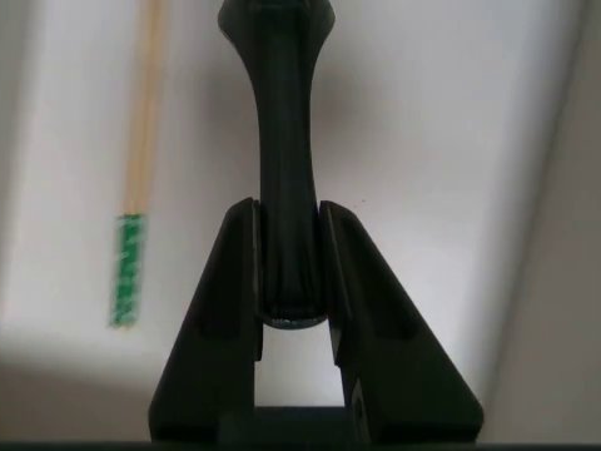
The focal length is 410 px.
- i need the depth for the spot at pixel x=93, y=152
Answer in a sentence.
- In camera coordinates, the spot at pixel x=93, y=152 has a depth of 263 millimetres.
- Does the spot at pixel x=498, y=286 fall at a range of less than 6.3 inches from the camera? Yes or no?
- no
